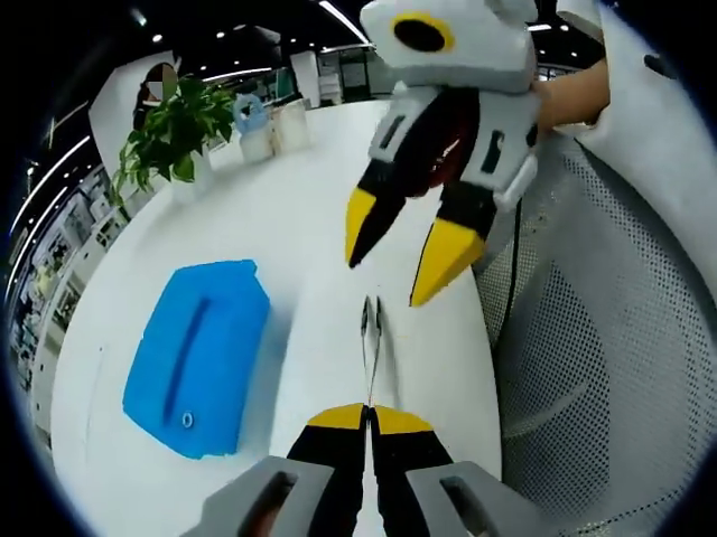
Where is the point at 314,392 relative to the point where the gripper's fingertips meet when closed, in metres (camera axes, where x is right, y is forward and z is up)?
(-0.047, 0.049, -0.021)

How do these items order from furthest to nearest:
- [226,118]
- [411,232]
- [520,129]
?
[226,118] → [411,232] → [520,129]

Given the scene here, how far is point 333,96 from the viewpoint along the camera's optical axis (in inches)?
160.79

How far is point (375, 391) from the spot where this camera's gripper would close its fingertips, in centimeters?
5.0

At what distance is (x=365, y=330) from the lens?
0.194 meters

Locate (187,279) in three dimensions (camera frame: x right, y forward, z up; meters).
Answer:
(-0.199, 0.201, 0.009)

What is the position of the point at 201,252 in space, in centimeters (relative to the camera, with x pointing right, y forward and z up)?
(-26.6, 29.8, 5.5)

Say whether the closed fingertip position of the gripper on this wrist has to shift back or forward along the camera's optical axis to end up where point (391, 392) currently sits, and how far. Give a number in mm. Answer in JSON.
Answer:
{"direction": "forward", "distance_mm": 45}

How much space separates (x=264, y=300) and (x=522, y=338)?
22.9 centimetres

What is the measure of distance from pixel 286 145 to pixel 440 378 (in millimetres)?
617

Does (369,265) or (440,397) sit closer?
(440,397)

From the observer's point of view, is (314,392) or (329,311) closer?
(314,392)

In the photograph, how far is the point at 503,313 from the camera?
0.190 metres

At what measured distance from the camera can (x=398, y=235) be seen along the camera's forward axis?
26.5 centimetres

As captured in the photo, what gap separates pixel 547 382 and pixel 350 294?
0.603 ft

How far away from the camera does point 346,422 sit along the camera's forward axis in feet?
0.274

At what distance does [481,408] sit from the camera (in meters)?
0.143

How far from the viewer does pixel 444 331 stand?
0.609ft

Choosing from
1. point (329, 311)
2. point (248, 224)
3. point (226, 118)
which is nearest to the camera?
point (329, 311)

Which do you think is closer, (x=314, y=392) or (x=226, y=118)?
(x=314, y=392)

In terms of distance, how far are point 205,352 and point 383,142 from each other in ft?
0.778

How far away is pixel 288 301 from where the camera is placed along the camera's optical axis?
22.2 centimetres

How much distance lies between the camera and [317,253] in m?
0.260

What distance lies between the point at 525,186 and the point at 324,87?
599.4cm

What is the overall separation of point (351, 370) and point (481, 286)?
0.149 meters

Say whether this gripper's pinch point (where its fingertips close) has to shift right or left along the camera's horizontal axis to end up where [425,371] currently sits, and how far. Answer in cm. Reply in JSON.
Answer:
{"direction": "right", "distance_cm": 3.7}

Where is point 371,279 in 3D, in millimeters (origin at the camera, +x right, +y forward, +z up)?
(1, 229, 8)
